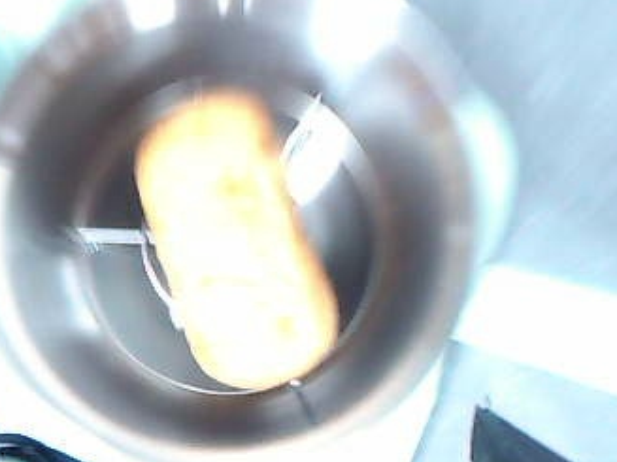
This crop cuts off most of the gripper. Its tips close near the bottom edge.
How far must the jaws travel forward to reach the level of the orange-brown potato at column 234, row 238?
1: 213mm
2: 129mm
2
With a tolerance of 40mm, is the gripper pointed at the orange-brown potato at column 234, row 238?
1: Yes
2: No
1
